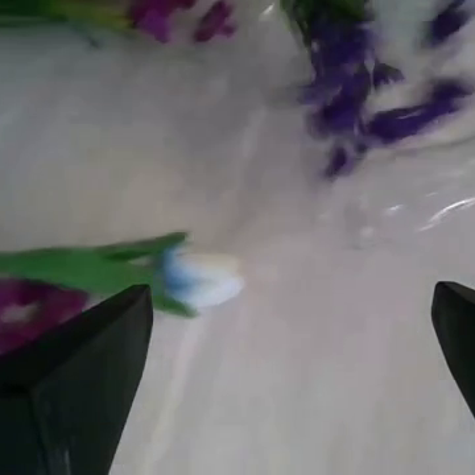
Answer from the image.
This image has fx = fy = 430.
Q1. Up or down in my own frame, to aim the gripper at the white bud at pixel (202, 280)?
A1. down

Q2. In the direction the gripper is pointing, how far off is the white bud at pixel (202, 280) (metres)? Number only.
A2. 0.103

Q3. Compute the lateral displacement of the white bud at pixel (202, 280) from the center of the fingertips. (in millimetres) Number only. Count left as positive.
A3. 33

